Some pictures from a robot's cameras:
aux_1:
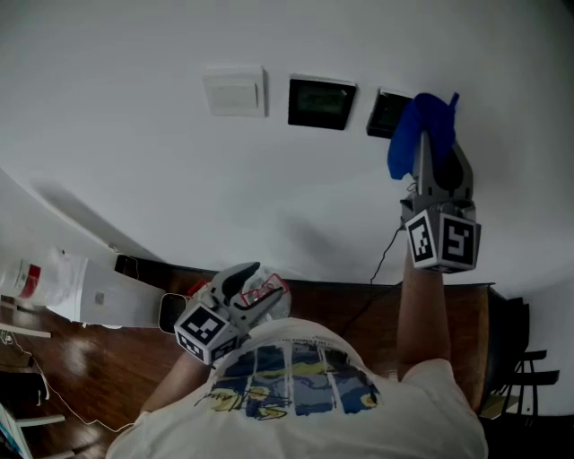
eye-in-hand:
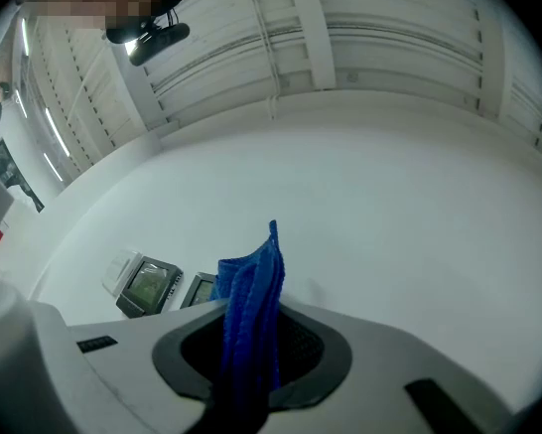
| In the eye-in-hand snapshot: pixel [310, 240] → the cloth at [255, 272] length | 0.092 m |
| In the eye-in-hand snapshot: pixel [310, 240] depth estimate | 0.157 m |
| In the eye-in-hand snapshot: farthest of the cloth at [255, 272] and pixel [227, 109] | pixel [227, 109] |
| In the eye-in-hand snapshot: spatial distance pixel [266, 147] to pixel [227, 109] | 1.261 m |
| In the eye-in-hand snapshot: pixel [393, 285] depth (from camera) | 0.099 m |
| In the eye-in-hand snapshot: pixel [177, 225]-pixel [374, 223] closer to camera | pixel [374, 223] |
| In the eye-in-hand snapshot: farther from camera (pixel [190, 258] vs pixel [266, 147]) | pixel [266, 147] |
